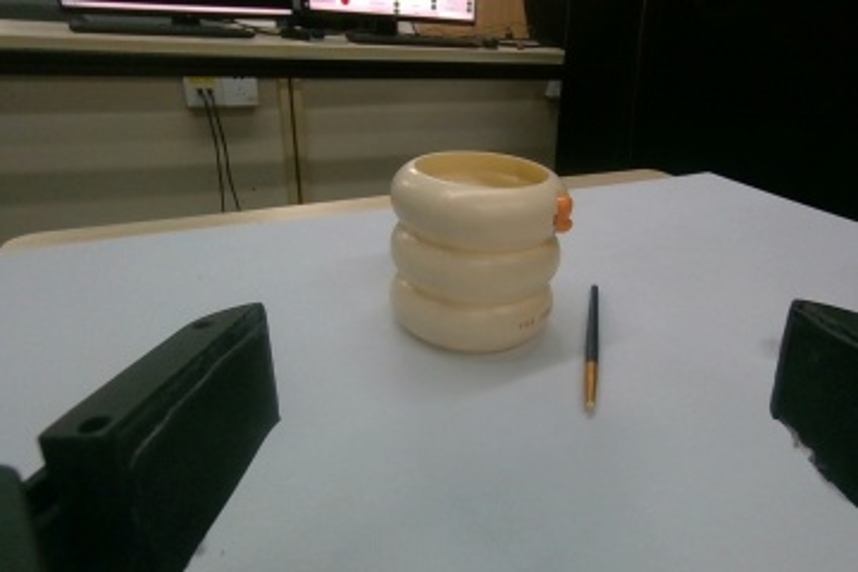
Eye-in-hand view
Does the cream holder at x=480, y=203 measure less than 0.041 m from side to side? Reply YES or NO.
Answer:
NO.
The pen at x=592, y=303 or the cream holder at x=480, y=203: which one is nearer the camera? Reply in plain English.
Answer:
The cream holder is nearer the lens.
